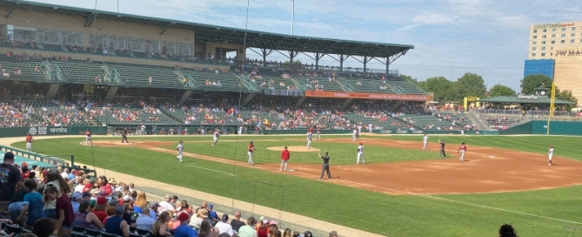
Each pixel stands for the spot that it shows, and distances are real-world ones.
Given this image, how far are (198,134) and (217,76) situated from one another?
29.9 ft

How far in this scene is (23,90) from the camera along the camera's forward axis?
4431 cm

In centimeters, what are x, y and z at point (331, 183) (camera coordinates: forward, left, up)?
(2219, -174, -281)

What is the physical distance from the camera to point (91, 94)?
4994 cm

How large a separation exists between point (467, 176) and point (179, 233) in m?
21.5

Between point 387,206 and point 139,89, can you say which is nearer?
point 387,206

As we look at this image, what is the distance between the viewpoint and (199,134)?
166 ft

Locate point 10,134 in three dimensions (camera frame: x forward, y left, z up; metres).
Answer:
(38.97, 21.36, -1.23)

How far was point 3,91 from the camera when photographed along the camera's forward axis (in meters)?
41.7

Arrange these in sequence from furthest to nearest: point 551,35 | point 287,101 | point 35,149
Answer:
point 287,101 → point 551,35 → point 35,149

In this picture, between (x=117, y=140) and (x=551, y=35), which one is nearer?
(x=117, y=140)

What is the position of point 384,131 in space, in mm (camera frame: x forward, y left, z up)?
(62906, -11567, -1553)

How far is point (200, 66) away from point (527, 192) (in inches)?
1700

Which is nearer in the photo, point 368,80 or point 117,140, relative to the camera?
point 117,140

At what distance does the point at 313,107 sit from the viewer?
212 ft

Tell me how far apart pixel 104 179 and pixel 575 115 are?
77.3m

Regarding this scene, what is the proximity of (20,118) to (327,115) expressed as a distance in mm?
34598

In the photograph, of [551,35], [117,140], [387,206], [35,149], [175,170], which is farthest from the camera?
[551,35]

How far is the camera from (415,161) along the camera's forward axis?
3228 centimetres

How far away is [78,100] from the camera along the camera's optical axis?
47000 mm

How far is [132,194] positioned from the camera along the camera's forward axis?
12.5m

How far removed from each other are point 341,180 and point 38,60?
3496 cm

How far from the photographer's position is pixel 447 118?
72062mm
